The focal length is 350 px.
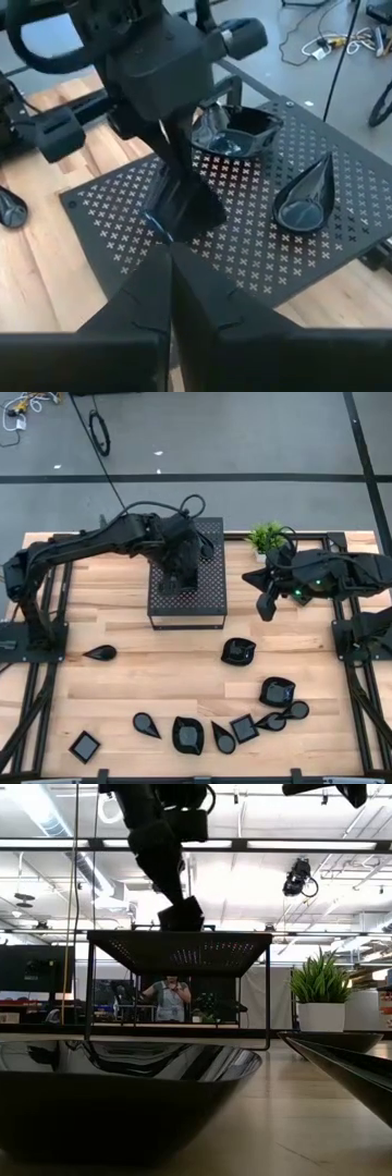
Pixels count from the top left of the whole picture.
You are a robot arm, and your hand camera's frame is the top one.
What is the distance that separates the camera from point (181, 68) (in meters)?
0.22

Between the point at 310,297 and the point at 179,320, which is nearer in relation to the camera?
the point at 179,320

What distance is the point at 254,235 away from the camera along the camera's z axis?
0.35 meters

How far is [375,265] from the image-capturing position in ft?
1.56

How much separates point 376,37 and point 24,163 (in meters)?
2.60

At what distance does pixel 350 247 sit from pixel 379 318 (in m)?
0.15

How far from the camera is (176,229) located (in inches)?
13.21

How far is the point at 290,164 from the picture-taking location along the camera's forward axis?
409 millimetres

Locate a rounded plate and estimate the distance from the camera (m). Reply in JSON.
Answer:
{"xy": [237, 130], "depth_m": 0.406}

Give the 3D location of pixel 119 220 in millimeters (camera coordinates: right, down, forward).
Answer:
(-79, 25, 356)

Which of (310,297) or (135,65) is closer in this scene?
(135,65)

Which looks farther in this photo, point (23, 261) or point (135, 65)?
point (23, 261)

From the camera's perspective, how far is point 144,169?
404 millimetres

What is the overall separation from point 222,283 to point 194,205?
0.27m

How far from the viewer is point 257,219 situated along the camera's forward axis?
1.183 feet

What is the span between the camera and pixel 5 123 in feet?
1.92

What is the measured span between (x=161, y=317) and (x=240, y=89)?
705 millimetres

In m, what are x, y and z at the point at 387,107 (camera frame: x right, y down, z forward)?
(0.952, -0.450, 1.966)
